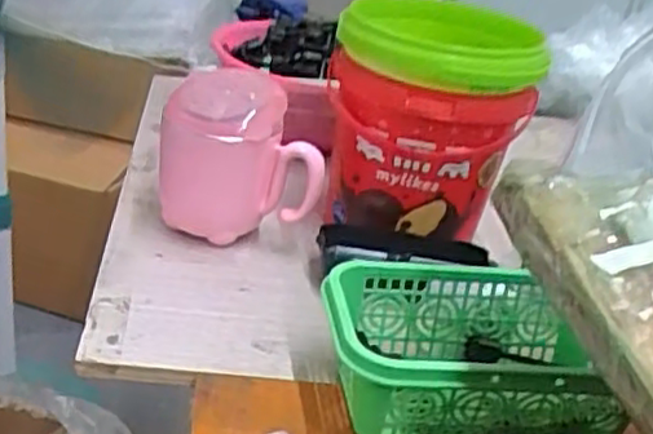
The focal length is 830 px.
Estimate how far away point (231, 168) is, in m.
0.52
